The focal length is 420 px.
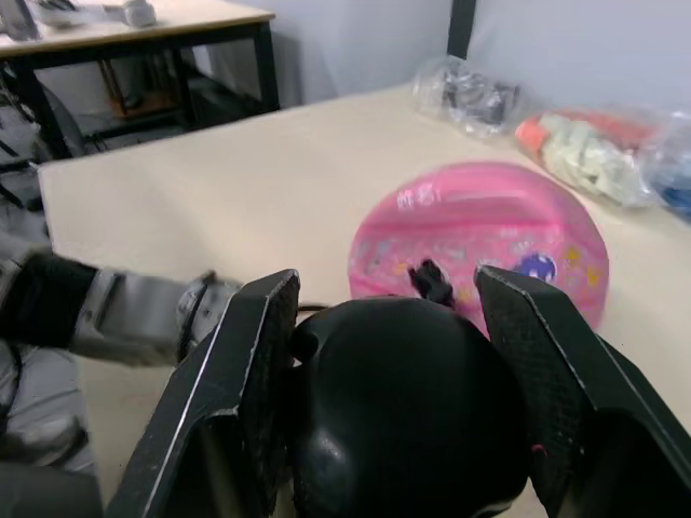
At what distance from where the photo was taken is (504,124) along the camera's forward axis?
2.205 feet

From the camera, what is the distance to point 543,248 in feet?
0.789

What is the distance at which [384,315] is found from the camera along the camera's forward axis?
0.268 ft

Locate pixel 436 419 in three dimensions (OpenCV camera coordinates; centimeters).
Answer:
(1.4, 2.6, 6.7)

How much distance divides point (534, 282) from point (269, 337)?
0.167ft

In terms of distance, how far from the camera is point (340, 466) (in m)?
0.062

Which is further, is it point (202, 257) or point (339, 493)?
point (202, 257)

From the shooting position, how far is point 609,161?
510 mm

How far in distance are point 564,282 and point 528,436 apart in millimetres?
192

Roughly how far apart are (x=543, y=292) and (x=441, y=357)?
21 millimetres

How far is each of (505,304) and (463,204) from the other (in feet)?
0.642

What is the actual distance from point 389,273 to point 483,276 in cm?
21.6

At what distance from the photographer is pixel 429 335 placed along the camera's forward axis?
79 mm

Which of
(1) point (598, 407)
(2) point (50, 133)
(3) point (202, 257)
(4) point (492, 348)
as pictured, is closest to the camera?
(1) point (598, 407)

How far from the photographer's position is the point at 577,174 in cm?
53.4

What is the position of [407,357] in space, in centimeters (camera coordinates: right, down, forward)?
(1.1, 1.8, 7.4)

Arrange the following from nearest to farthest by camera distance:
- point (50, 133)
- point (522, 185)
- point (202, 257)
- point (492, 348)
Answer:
point (492, 348) → point (522, 185) → point (202, 257) → point (50, 133)

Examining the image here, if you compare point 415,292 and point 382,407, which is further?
point 415,292

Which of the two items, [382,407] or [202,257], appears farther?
[202,257]

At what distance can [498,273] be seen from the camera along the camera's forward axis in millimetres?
89

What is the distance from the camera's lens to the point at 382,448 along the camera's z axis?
64mm

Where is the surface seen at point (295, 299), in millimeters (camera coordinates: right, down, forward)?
(-12, 10, 94)

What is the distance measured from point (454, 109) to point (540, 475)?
0.741 meters
